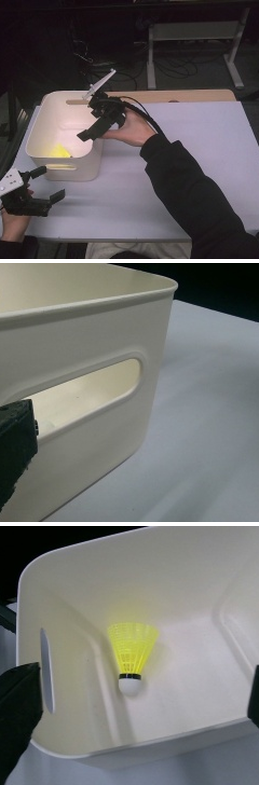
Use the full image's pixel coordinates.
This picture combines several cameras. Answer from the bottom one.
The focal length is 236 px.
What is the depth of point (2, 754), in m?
0.065
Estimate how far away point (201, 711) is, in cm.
27.2
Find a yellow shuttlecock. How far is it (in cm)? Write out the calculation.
Location: (131, 655)
Opposite edges: (133, 622), (133, 694)
Size in the image = 694 − 622 = 72 px
Real size ≈ 8.5 cm
Distance = focal length × real size / size in the image = 236 × 8.5 / 72 = 27.9 cm
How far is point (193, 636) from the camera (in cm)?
32.2
